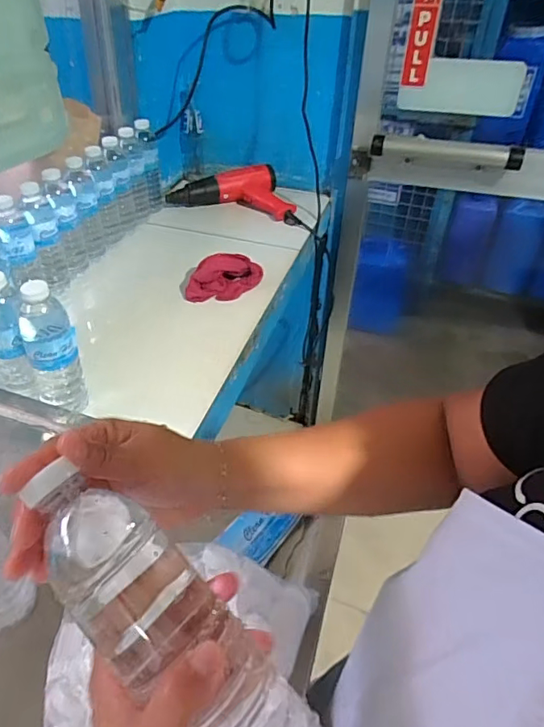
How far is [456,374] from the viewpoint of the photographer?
2.19m

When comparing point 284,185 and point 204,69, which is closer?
point 204,69

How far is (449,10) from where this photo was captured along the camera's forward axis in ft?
5.20

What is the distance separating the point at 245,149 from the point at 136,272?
0.50 meters

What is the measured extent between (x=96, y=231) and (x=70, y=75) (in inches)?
16.69

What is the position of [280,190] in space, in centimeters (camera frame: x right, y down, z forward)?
(1.6, -43.9, 125.5)

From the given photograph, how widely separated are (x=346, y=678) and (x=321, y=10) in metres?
1.14

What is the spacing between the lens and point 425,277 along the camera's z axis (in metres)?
2.18

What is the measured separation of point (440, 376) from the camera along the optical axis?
2.18 metres

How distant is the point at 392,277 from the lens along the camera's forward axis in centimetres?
211.8

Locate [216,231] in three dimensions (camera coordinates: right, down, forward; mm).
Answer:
(-125, -291, 1087)

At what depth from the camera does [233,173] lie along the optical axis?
115.6 centimetres

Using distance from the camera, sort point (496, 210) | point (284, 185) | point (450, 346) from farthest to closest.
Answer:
1. point (450, 346)
2. point (496, 210)
3. point (284, 185)

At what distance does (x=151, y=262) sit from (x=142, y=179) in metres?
0.19

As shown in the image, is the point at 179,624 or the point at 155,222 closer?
the point at 179,624

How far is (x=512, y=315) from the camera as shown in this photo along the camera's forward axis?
2.27 m

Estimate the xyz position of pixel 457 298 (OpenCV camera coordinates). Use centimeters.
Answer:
(78.0, -28.5, 224.4)

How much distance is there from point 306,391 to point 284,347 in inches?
8.33

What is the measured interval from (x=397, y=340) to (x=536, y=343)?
0.58 metres

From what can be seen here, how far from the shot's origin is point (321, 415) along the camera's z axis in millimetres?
1924

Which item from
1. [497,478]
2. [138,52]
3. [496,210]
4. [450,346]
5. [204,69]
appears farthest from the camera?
[450,346]

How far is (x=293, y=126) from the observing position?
4.110 feet

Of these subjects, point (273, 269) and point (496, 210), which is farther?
point (496, 210)
